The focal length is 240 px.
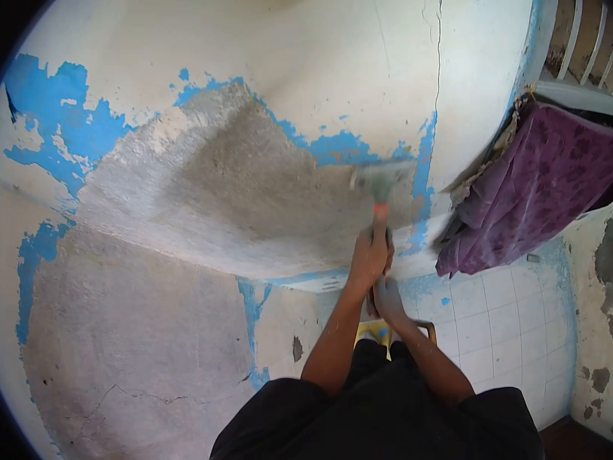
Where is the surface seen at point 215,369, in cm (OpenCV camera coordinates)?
(-34.7, 50.5, 71.2)

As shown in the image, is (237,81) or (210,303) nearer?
(237,81)

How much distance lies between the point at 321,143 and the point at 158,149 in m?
0.226

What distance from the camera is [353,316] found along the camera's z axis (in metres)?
0.377

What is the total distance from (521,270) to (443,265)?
4.840 ft

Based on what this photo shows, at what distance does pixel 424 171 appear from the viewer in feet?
1.204

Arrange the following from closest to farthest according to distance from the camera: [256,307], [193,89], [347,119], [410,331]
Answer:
1. [193,89]
2. [347,119]
3. [410,331]
4. [256,307]

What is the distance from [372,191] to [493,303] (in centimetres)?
185.4

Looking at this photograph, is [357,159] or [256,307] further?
[256,307]

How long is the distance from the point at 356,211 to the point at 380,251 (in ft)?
0.579

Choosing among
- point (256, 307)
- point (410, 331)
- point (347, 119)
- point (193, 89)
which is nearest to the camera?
point (193, 89)

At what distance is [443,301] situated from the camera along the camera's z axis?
5.139ft

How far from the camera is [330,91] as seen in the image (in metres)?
0.222

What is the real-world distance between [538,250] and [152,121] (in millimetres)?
2511

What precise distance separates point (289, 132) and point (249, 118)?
0.054m

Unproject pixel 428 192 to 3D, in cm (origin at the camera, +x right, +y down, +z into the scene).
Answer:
(24.9, -8.0, 43.6)

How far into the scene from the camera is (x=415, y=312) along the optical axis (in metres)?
1.634

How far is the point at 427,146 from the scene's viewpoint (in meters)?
0.302

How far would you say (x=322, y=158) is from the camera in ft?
1.095

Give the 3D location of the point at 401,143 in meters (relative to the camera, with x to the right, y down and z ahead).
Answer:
(0.133, -0.124, 0.301)

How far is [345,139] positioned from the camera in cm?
29.5

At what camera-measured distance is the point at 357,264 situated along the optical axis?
377 millimetres
